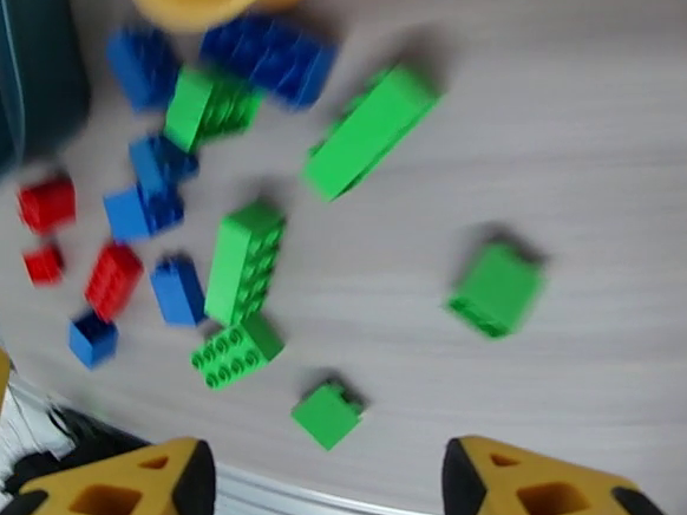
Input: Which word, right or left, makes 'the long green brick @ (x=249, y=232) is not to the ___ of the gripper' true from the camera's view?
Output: right
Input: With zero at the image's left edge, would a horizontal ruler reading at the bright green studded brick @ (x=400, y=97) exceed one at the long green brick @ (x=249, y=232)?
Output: yes
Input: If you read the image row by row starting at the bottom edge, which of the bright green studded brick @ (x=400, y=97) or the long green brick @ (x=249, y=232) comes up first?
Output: the long green brick
